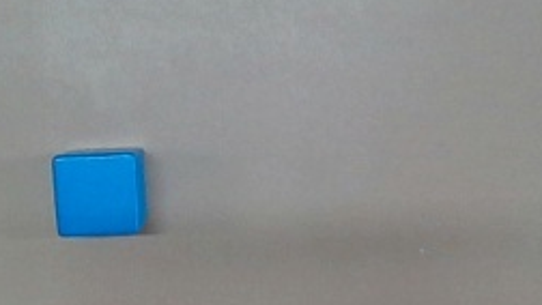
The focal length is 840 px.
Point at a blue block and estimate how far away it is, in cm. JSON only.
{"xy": [97, 183], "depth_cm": 49.7}
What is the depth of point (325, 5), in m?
0.529
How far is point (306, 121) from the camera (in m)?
0.541
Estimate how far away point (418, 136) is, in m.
0.544
